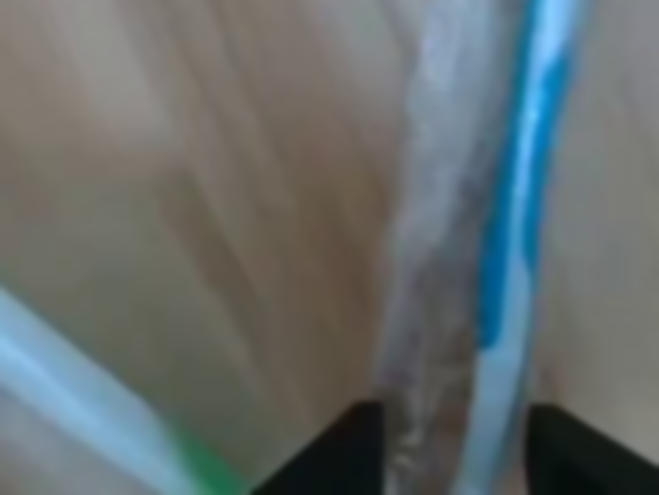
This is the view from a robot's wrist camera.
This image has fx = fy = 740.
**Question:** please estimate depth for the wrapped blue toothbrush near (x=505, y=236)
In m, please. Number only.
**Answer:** 0.110

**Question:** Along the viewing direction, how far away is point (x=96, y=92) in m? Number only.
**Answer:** 0.107

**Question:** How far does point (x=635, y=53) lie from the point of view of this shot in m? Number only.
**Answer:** 0.108

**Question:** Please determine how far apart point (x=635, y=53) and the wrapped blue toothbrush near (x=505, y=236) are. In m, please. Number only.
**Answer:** 0.033

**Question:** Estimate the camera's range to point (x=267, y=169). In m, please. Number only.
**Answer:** 0.108

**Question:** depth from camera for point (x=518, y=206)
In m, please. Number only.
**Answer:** 0.109

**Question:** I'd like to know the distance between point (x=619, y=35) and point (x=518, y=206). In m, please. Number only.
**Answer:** 0.029

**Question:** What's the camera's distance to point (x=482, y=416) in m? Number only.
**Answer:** 0.111

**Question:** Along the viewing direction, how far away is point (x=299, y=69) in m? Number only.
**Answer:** 0.107

